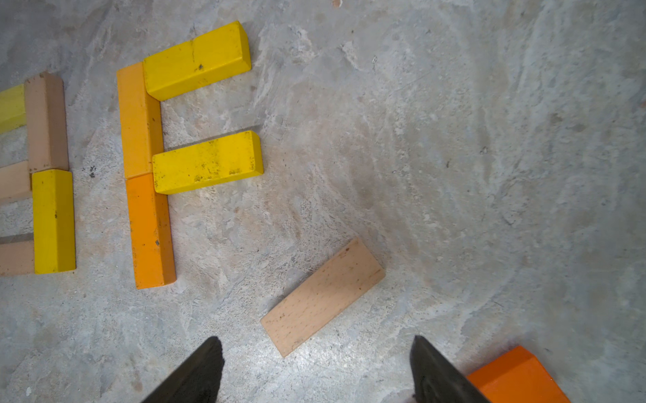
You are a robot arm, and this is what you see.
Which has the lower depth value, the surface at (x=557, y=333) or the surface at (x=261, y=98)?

The nearer one is the surface at (x=557, y=333).

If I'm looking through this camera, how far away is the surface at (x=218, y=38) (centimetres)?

18.6 cm, roughly.

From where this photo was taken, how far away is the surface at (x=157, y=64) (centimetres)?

Roughly 19.4 cm from the viewpoint.

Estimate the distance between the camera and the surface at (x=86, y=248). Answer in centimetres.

About 21.4 cm.

